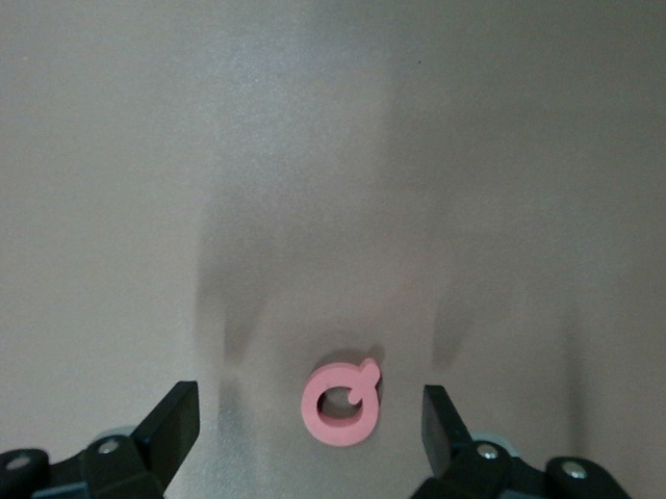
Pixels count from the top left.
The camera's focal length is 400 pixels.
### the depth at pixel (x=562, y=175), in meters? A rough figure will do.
0.17 meters

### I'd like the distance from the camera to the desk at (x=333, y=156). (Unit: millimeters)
167 millimeters

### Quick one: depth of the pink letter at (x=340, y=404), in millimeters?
169 millimeters

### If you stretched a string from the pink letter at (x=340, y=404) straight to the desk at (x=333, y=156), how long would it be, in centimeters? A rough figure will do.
10 centimeters

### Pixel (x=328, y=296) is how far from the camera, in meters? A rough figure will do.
0.17 meters

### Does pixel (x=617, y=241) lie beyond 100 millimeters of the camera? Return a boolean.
true

